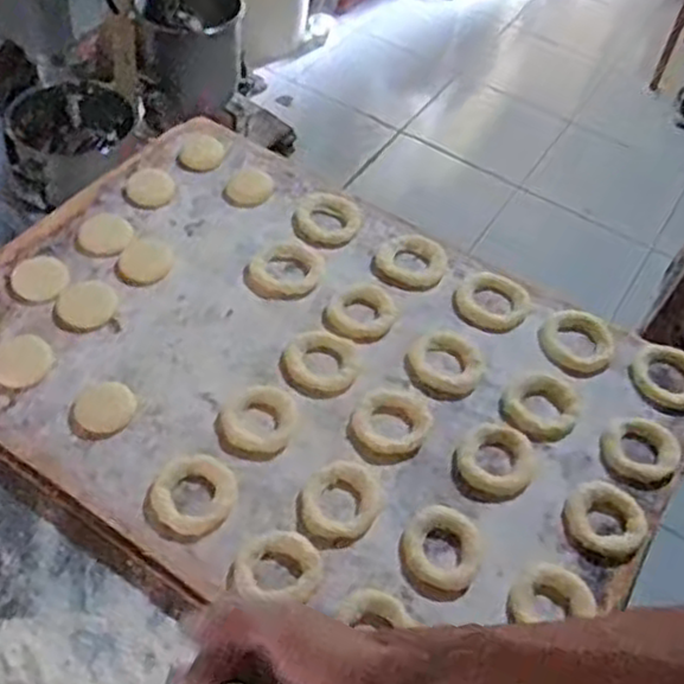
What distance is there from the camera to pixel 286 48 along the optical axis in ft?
8.181

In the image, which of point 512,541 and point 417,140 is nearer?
point 512,541

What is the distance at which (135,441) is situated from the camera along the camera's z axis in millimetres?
610

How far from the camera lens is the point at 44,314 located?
0.668 m

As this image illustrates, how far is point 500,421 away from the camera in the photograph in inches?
25.85

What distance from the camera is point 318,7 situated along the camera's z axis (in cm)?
250.4

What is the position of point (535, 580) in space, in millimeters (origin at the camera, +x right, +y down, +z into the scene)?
(138, 170, 579)

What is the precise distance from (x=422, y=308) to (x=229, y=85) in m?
1.507

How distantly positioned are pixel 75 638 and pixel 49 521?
0.094 m

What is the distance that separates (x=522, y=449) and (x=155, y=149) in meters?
0.471

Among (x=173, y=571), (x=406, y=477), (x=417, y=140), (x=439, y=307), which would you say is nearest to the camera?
(x=173, y=571)

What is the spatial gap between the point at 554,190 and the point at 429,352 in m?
1.777

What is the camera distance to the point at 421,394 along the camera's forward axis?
0.669 m

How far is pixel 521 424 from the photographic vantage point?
65.6 centimetres

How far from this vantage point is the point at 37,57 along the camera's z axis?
1.641 metres

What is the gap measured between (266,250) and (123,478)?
10.36 inches

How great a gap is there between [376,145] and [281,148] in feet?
0.908

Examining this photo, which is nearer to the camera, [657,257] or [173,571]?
[173,571]

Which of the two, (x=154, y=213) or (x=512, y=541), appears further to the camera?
(x=154, y=213)

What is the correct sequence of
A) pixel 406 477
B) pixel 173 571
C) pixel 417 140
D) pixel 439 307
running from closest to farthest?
pixel 173 571
pixel 406 477
pixel 439 307
pixel 417 140

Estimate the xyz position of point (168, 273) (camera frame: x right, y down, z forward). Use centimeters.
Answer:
(-15.8, -6.3, 71.8)

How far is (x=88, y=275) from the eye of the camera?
0.705 metres

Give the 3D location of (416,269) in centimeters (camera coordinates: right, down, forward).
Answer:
(7.1, -6.9, 76.6)
